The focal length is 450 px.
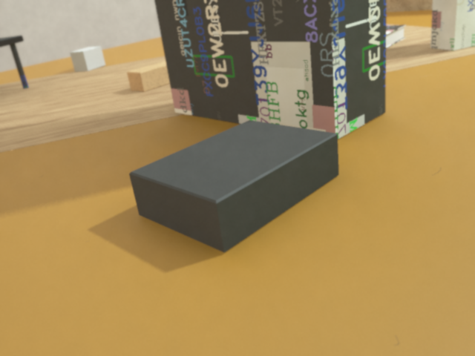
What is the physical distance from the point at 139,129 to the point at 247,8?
0.13 meters

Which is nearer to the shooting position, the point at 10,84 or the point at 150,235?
the point at 150,235

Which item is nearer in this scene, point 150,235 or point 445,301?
point 445,301

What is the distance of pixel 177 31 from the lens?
34.8cm

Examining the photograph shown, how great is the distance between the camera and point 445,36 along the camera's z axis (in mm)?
487

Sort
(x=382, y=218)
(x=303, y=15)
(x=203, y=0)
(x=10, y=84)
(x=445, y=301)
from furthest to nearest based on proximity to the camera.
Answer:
(x=10, y=84) → (x=203, y=0) → (x=303, y=15) → (x=382, y=218) → (x=445, y=301)

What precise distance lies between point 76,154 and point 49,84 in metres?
0.34

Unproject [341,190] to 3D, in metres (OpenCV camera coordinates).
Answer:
(0.050, 0.006, 0.218)

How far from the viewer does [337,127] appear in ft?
0.91

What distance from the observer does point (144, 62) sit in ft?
2.27

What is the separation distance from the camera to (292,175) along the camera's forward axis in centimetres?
20.3

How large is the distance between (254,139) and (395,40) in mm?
425

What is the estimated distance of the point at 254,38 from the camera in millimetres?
295

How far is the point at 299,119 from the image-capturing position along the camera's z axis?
293 mm

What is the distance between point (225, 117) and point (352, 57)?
0.11 meters

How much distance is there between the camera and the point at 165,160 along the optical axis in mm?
218

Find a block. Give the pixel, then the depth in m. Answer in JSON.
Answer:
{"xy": [87, 58], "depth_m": 0.680}

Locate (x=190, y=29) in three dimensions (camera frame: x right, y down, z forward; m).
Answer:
(-0.035, -0.112, 0.336)
